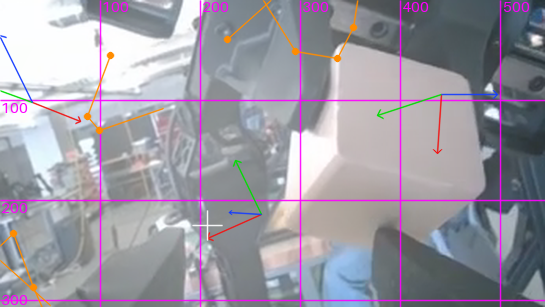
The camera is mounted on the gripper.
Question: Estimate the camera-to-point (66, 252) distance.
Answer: 5.41 m

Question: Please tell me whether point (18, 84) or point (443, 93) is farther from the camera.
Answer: point (18, 84)

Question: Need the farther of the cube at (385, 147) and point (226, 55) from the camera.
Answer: point (226, 55)

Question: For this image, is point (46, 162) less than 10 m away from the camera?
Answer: yes

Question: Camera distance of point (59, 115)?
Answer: 5.37 m

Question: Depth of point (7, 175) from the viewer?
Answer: 5.19 m

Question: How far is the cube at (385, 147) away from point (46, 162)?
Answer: 5.78 m

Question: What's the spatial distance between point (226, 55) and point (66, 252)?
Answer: 5.81 m

